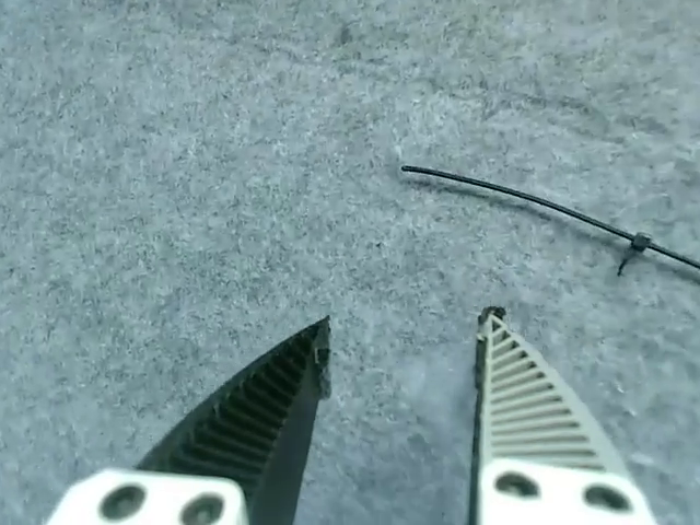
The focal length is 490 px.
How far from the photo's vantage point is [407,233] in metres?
0.17

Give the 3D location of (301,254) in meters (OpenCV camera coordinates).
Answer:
(-0.018, -0.003, 0.182)

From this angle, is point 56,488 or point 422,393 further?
point 56,488

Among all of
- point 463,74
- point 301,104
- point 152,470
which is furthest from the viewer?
point 301,104

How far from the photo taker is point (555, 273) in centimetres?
15.0

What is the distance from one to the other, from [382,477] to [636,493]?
3.72 inches

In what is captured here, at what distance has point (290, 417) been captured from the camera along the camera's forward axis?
101mm

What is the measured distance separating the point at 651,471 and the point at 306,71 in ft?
0.58

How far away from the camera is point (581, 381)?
0.14 meters

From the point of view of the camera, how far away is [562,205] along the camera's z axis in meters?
0.15

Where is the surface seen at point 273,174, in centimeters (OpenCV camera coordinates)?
(-3.0, -3.5, 19.4)

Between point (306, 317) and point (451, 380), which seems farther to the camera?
point (306, 317)

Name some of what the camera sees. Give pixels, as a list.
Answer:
- black zip tie (641, 242)

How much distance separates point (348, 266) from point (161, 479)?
0.11 m

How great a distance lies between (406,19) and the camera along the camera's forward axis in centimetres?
18.8

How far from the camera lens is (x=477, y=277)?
158 millimetres

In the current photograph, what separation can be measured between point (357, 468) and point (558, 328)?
7.6 cm

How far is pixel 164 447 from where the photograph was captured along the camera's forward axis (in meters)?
0.09
